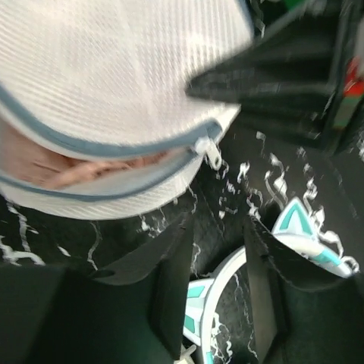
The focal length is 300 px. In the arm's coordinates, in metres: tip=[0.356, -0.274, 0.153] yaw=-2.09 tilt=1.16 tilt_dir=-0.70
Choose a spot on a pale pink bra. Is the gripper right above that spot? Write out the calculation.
Pale pink bra: pixel (63, 170)
Going straight down, the gripper lands at: (162, 240)
Gap right in the picture ≈ -0.079 m
Gap up in the picture ≈ 0.029 m
Picture right, in the arm's axes = (cos(yaw), sin(yaw)) = (cos(-2.09), sin(-2.09)) = (-0.496, -0.868)
Picture up, in the arm's axes = (-sin(yaw), cos(yaw)) = (0.868, -0.496)
Move = gap right * picture right + gap up * picture up = -0.079 * (-0.496, -0.868) + 0.029 * (0.868, -0.496) = (0.064, 0.054) m
New position = tip + move = (0.356, -0.274) + (0.064, 0.054) = (0.420, -0.220) m
Length of the move = sqrt(0.064^2 + 0.054^2) = 0.084 m
Lined up (within 0.02 m)? 0.084 >= 0.02, so no
